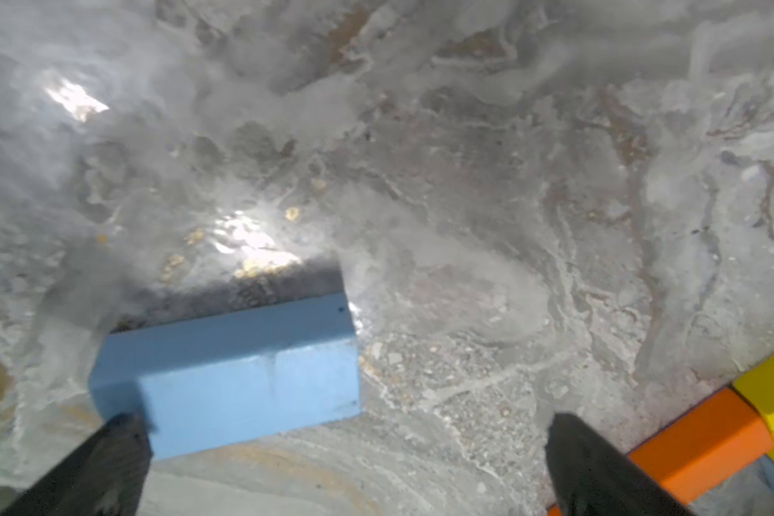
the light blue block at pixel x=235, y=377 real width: 3.2 centimetres
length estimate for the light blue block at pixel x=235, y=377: 6.1 centimetres
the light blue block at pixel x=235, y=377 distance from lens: 10.1 centimetres
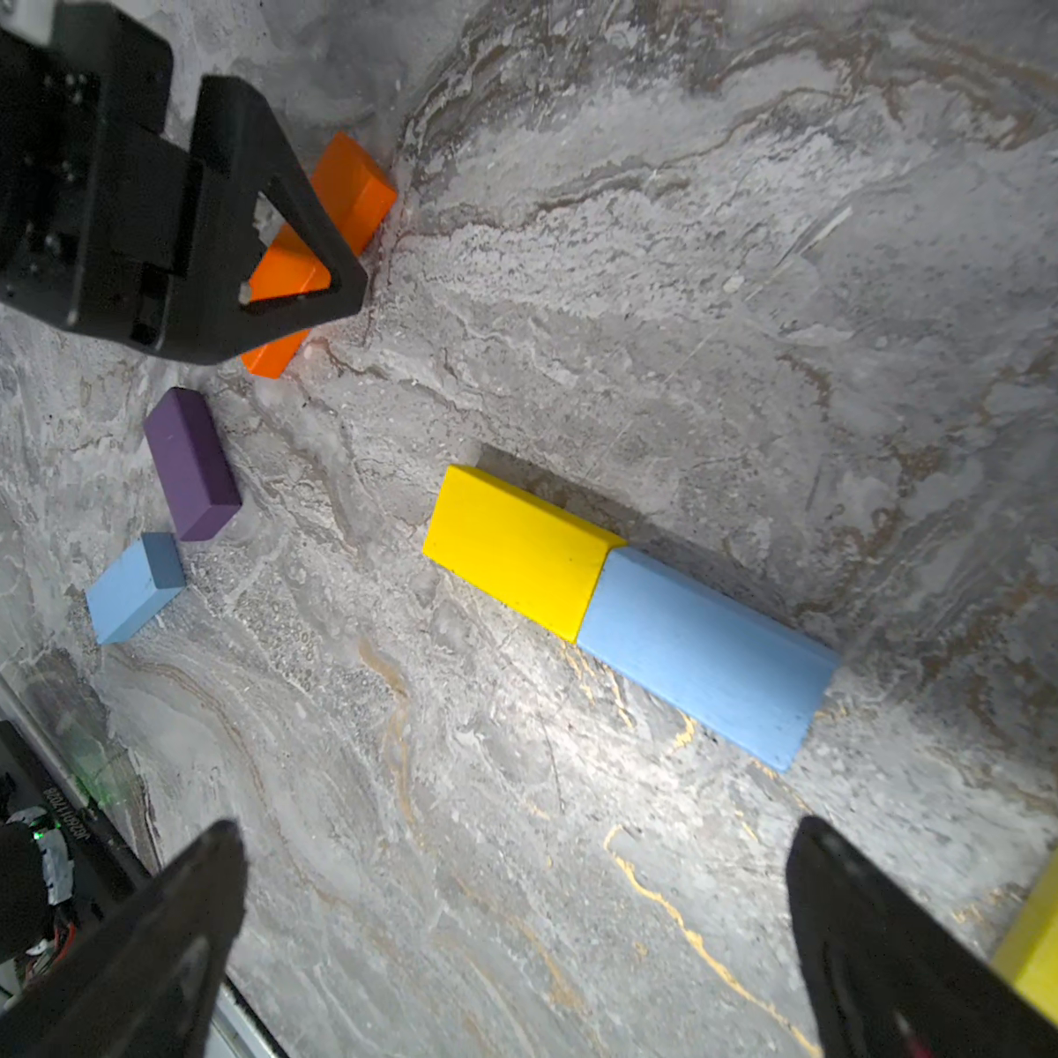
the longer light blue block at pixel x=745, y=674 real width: 3.0 centimetres
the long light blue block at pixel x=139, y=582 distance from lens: 28.2 centimetres
